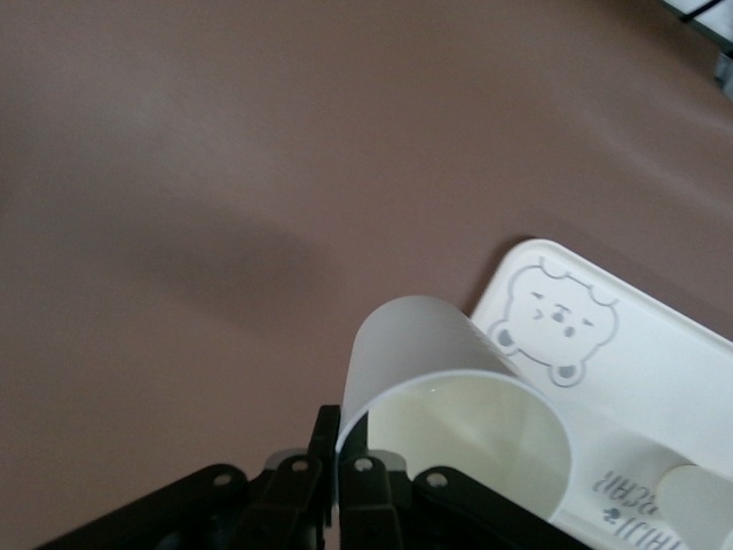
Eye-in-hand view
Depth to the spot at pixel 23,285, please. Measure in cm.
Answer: approximately 36.0 centimeters
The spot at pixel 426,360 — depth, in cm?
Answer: approximately 13.2 centimeters
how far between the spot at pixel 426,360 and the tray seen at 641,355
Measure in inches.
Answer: approximately 13.2 inches
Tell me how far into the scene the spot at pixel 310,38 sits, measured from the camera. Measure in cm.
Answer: approximately 34.8 centimeters
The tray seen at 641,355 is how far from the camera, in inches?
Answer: approximately 15.0 inches
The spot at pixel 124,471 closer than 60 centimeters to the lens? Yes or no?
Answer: yes
